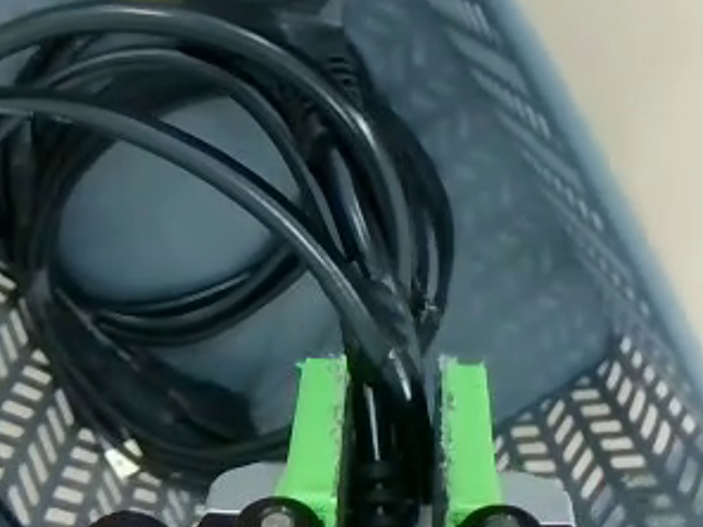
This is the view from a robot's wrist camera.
point (229,290) camera depth: 35.3cm
point (649,112) depth value: 33.8cm
point (210,221) to point (649,112) straight line: 18.5cm
distance from point (203,312) to point (659,51): 21.5cm
point (210,221) depth from viewpoint: 34.4cm
